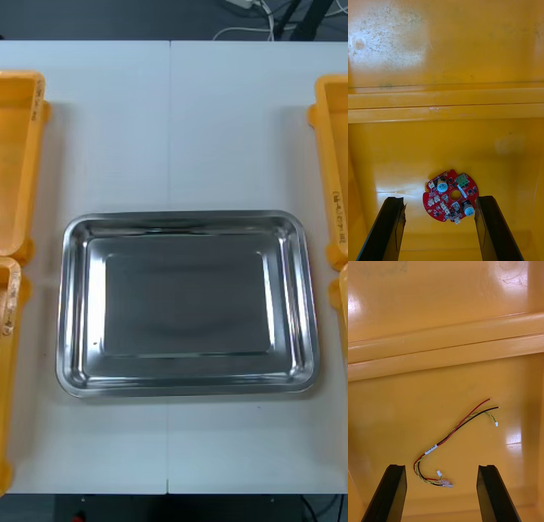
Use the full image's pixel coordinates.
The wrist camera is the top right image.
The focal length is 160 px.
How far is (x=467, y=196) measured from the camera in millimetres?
262

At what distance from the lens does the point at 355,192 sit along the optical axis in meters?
0.266

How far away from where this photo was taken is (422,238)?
29.9 centimetres

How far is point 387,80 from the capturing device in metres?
0.220

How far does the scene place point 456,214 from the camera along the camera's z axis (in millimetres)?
265

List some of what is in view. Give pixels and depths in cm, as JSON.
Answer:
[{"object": "round red circuit board", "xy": [451, 196], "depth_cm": 26.3}]

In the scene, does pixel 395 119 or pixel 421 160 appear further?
pixel 421 160

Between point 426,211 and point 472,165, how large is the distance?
11.8 cm

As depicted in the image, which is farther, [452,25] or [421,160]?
[421,160]

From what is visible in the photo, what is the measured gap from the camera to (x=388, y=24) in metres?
0.200

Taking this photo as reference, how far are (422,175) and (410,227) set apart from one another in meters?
0.114

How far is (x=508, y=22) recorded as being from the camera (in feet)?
0.650

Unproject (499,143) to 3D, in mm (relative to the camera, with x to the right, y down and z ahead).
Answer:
(87, 26, 243)

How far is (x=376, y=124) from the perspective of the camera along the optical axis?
9.32 inches

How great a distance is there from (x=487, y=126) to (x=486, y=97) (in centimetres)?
8.4

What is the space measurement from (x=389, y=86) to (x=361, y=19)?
8.7cm

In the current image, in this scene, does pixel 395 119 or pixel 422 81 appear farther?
pixel 422 81

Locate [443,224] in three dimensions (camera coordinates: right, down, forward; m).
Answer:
(0.002, 0.177, 0.289)
